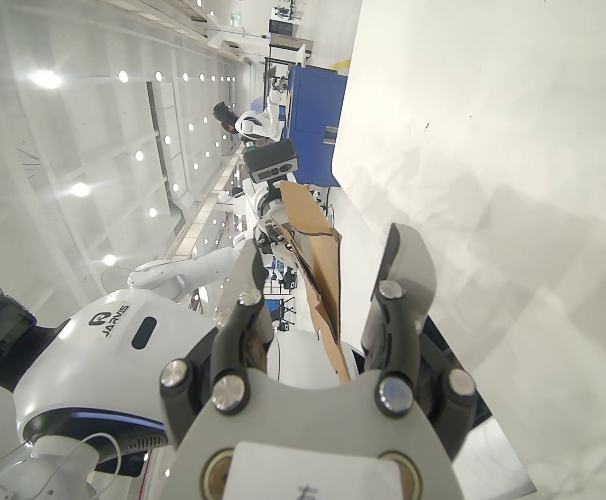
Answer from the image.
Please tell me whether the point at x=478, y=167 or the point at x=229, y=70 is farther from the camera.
point at x=229, y=70
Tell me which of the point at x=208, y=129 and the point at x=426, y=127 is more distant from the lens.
point at x=208, y=129
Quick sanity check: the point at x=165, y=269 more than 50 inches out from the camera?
No
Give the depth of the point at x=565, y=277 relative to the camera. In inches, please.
6.3
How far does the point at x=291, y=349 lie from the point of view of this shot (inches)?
19.9
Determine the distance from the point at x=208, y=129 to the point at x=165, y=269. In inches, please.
298.0
